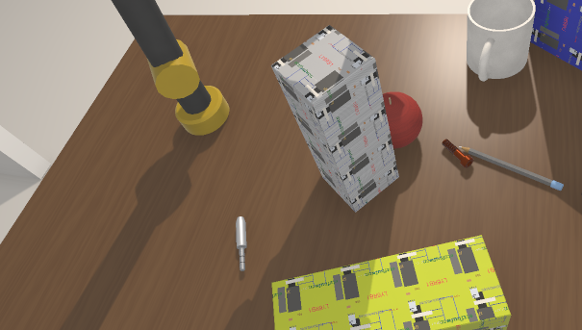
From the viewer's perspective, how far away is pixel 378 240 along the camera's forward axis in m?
0.54

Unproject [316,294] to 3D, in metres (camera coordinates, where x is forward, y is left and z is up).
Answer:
(0.458, -0.026, -0.126)

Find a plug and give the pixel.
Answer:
(240, 241)

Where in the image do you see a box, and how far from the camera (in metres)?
[388,307], 0.431 metres

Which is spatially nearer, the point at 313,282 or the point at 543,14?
the point at 313,282

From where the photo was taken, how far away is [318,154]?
525 millimetres

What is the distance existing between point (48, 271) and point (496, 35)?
0.66 m

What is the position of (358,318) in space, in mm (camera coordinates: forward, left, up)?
(433, -63, -142)

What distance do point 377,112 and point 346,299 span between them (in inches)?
7.27

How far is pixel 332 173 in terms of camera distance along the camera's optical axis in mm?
531

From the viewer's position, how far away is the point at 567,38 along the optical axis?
56.4 cm

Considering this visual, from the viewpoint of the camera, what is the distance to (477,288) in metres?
0.41

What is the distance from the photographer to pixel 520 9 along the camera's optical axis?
58.3cm

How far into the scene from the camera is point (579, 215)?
48.5cm

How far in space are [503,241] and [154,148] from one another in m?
0.51

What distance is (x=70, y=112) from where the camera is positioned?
1.98m

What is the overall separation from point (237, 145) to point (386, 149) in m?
0.25
